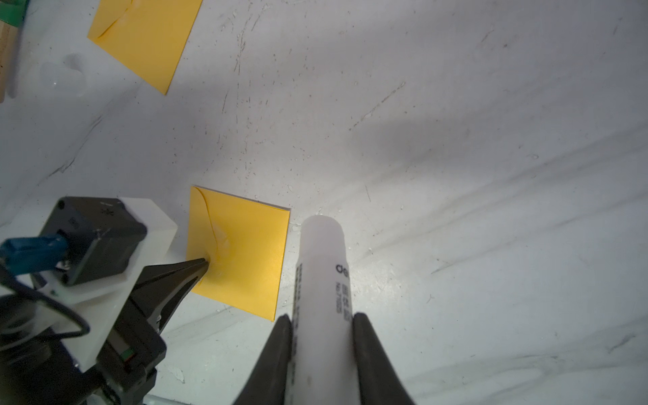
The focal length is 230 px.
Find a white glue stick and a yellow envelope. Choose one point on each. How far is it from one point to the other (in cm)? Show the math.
White glue stick: at (322, 369), depth ≈ 6.9 cm
Yellow envelope: at (237, 228), depth ≈ 23.0 cm
Offset across the image ≈ 8.7 cm
Depth offset = 23.0 − 6.9 = 16.1 cm
Total distance = √(offset across the image² + depth offset²) = √(8.7² + 16.1²) = 18.3 cm
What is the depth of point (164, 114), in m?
0.233
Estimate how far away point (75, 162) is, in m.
0.270
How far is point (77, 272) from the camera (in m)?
0.105
